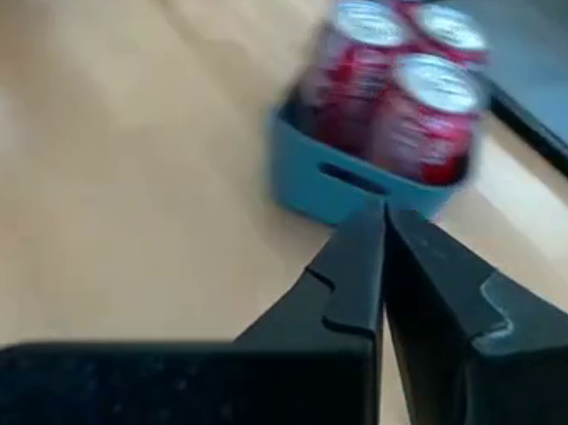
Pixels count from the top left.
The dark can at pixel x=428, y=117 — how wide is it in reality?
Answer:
Approximately 61 millimetres.
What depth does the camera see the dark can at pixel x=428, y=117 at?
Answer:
Approximately 320 millimetres.
